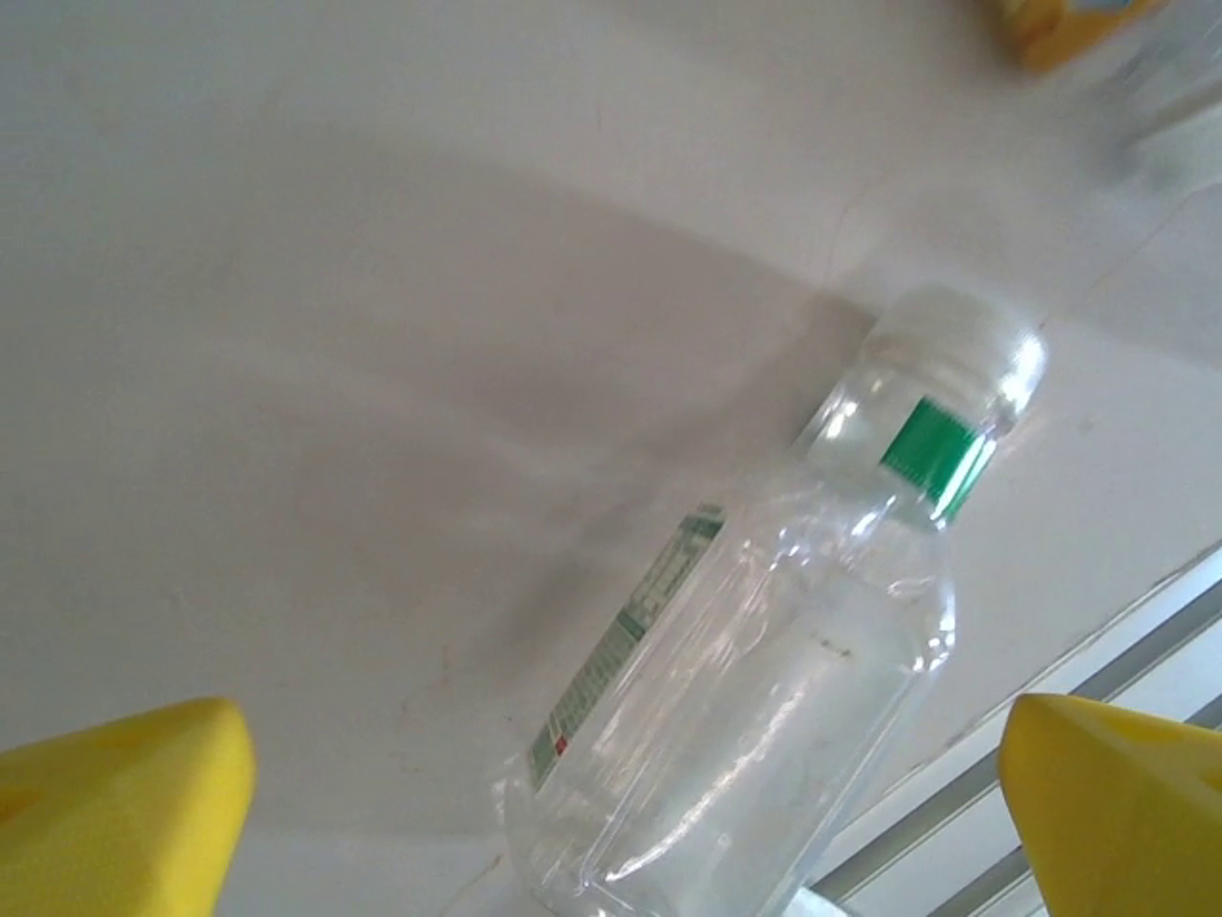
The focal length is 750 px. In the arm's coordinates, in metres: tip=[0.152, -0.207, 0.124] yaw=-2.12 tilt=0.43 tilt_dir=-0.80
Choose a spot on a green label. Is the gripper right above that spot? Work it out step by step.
Green label: at (680, 554)
Going straight down, the gripper lands at: (578, 575)
Gap right in the picture ≈ 0.022 m
Gap up in the picture ≈ 0.010 m
Picture right, in the arm's axes = (cos(yaw), sin(yaw)) = (cos(-2.12), sin(-2.12)) = (-0.522, -0.853)
Picture up, in the arm's axes = (-sin(yaw), cos(yaw)) = (0.853, -0.522)
Move = gap right · picture right + gap up · picture up = 0.022 · (-0.522, -0.853) + 0.010 · (0.853, -0.522) = (-0.003, -0.024) m
Goal = tip + move = (0.152, -0.207) + (-0.003, -0.024) = (0.149, -0.231) m
Length of the move = √((-0.003)² + (-0.024)²) = 0.024 m
Lined up (within 0.02 m)? 0.024 ≥ 0.02, so no
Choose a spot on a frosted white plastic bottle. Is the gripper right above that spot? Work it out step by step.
Frosted white plastic bottle: at (680, 788)
Going straight down, the gripper lands at: (578, 575)
Gap right in the picture ≈ 0.020 m
Gap up in the picture ≈ -0.040 m
Picture right, in the arm's axes = (cos(yaw), sin(yaw)) = (cos(-2.12), sin(-2.12)) = (-0.522, -0.853)
Picture up, in the arm's axes = (-sin(yaw), cos(yaw)) = (0.853, -0.522)
Move = gap right · picture right + gap up · picture up = 0.020 · (-0.522, -0.853) + (-0.040) · (0.853, -0.522) = (-0.045, 0.004) m
Goal = tip + move = (0.152, -0.207) + (-0.045, 0.004) = (0.107, -0.203) m
Length of the move = √((-0.045)² + 0.004²) = 0.045 m
Lined up (within 0.02 m)? 0.045 ≥ 0.02, so no
